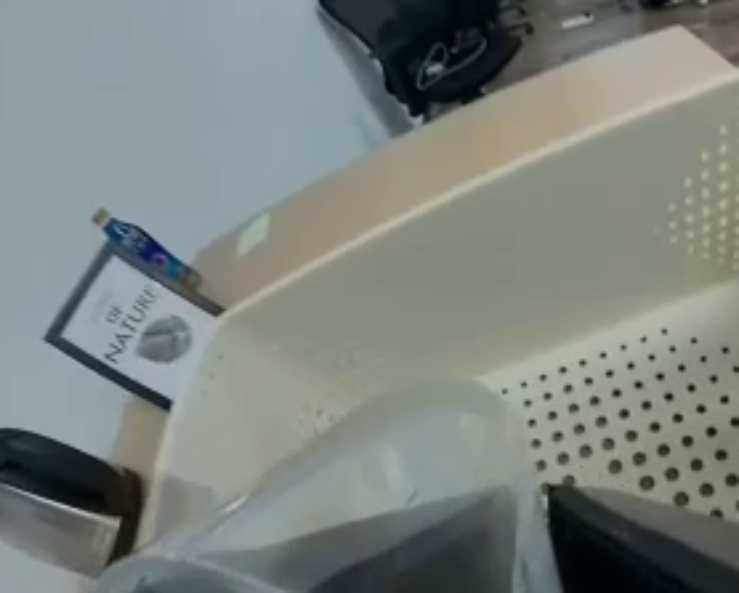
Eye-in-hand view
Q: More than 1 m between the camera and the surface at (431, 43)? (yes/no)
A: Yes
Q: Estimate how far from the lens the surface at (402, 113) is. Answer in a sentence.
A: The depth is 2.125 m.
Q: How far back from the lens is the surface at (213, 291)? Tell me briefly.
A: Roughly 0.779 m from the viewpoint.
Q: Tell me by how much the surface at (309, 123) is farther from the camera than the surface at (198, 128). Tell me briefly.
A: Roughly 0.427 m farther from the camera.
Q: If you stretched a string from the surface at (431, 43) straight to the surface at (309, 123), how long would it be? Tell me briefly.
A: roughly 0.866 m
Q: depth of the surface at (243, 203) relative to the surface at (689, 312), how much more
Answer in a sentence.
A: It's 0.918 m deeper.
